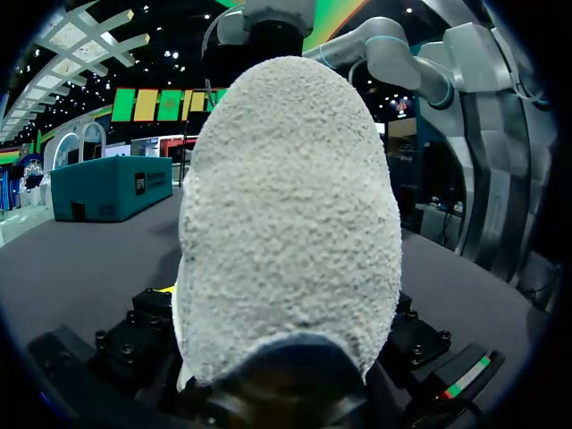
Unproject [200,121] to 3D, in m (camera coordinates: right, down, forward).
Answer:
(-1.062, -1.244, 2.161)

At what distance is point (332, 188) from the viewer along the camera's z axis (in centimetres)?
4.4

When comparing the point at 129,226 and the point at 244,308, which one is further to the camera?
the point at 129,226

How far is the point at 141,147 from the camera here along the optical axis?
13.389 feet

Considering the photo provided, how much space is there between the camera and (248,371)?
0.035 m

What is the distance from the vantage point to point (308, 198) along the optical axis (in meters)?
0.044

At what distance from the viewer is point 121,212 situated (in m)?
0.298

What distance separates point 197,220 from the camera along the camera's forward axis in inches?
1.78

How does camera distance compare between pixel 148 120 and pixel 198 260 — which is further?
pixel 148 120

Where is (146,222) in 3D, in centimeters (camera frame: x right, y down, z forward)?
(-26.9, 1.8, 31.2)

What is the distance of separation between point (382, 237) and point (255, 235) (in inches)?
1.28

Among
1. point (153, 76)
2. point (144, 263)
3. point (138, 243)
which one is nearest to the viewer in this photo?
point (144, 263)

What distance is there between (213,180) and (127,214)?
421mm

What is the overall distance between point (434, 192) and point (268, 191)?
144.6cm

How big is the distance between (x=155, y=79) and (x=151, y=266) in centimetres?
619.5

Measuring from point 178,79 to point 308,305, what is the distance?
19.853ft

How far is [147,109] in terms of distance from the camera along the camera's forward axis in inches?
148.52

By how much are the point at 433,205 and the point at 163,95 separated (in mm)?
6127

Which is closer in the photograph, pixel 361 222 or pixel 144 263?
pixel 361 222

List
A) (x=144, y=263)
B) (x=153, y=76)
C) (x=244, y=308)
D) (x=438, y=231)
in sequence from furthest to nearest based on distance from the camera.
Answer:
(x=153, y=76), (x=438, y=231), (x=144, y=263), (x=244, y=308)

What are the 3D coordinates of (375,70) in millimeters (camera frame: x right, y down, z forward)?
(228, -341, 308)

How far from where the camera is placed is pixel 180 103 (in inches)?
159.92

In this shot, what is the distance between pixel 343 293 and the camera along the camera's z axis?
4.1 cm
